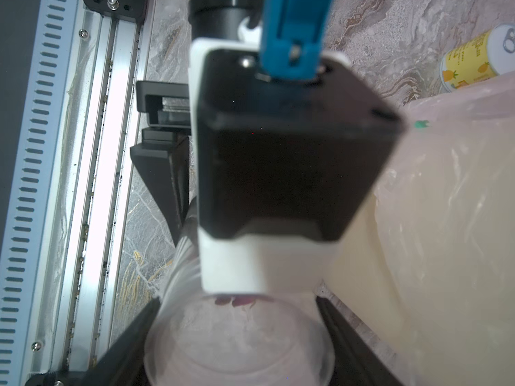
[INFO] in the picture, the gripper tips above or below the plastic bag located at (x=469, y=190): below
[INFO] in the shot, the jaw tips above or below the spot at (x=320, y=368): above
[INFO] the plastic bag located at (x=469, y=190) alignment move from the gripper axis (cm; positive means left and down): -12, -3
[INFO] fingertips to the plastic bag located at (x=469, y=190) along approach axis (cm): 5
